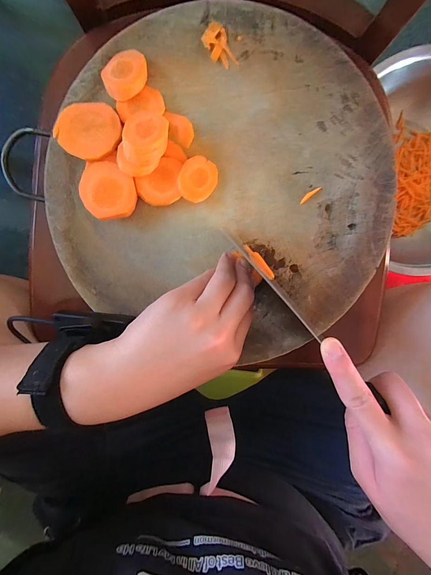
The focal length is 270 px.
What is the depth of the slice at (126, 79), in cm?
24.4
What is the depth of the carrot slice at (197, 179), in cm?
25.7
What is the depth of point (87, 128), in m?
0.239
